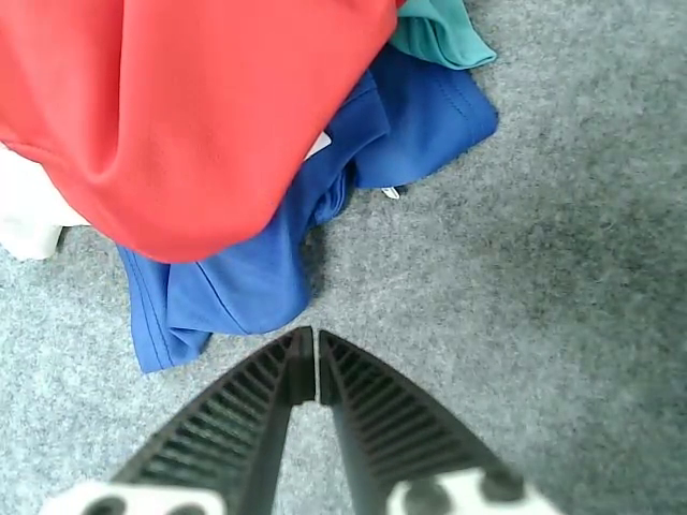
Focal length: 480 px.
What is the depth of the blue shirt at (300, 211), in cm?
24.5
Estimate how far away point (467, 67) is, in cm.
22.8
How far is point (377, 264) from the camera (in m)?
0.246
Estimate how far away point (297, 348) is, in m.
0.120
